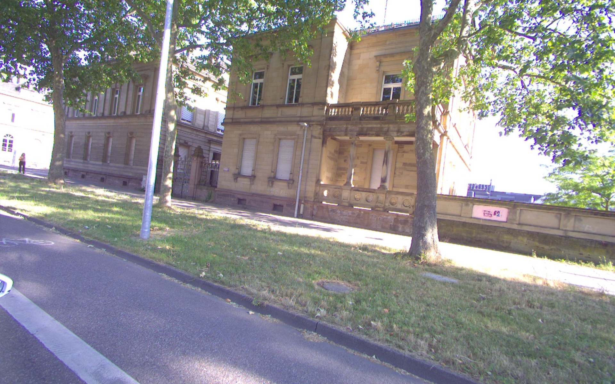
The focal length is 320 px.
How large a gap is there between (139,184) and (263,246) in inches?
785

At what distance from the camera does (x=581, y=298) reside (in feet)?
19.0

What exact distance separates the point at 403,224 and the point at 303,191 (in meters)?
5.16

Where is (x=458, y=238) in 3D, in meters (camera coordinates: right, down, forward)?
(5.77, 1.42, 12.20)

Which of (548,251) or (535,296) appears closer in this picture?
(535,296)

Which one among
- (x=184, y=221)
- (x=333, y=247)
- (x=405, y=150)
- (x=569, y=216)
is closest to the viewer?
(x=333, y=247)

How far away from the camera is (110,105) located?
1044 inches

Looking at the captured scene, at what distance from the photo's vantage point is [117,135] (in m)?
25.4

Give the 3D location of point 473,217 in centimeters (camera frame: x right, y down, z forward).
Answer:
(631, 61, 1210)

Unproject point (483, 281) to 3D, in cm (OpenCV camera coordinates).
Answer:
(347, 155, 629)

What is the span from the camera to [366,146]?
16.2m

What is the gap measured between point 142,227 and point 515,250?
12039mm

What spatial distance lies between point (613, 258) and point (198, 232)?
12627 millimetres

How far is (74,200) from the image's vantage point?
12547mm

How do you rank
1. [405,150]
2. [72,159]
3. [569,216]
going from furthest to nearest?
[72,159], [405,150], [569,216]

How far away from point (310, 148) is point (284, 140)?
1860mm

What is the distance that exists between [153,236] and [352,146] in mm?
9836

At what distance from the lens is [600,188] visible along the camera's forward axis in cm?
1486

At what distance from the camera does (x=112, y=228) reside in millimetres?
7761

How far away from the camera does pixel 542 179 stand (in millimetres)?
18477

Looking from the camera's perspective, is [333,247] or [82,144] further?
[82,144]

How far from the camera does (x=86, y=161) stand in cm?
2839

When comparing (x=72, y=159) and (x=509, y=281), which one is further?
(x=72, y=159)
